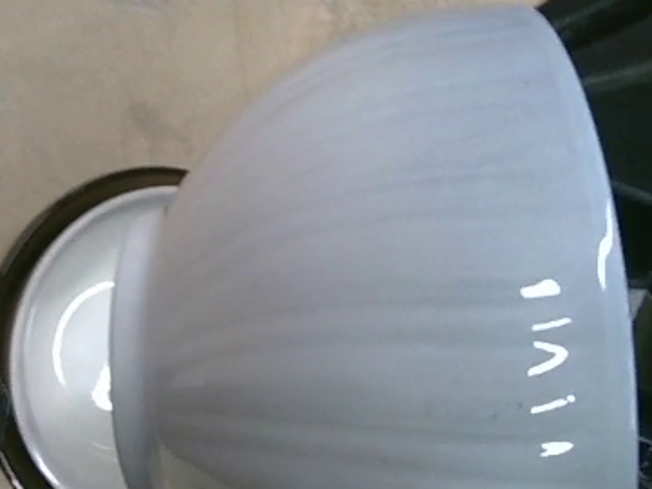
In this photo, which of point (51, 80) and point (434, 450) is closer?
point (434, 450)

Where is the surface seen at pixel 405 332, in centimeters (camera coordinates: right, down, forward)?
(0.9, 1.0, 9.0)

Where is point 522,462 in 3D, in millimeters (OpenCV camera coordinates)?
(22, 24, 87)

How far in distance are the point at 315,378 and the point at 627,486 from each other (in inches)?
1.46

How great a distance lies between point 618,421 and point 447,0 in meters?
0.418

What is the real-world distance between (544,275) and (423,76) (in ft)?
0.104

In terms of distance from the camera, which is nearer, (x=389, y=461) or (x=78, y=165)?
(x=389, y=461)

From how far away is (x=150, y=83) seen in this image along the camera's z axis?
339 mm

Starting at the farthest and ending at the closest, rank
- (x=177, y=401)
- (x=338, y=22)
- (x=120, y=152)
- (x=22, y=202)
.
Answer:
(x=338, y=22) → (x=120, y=152) → (x=22, y=202) → (x=177, y=401)

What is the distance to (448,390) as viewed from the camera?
8.8 cm

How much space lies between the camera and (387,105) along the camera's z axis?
0.334 feet

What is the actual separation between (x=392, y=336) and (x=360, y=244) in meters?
0.012

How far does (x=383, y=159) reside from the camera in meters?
0.098

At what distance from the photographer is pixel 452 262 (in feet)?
0.294

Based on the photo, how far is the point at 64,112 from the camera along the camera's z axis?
312 mm

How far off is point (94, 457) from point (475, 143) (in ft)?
0.621

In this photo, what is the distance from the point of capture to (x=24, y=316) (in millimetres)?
227

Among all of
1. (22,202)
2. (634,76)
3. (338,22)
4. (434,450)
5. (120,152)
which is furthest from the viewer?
(338,22)

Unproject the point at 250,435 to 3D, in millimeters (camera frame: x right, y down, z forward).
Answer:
(-10, 25, 99)

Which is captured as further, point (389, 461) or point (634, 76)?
point (634, 76)

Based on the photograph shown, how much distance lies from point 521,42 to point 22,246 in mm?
177

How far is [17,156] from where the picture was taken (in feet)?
0.982

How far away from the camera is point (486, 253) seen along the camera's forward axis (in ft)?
0.292
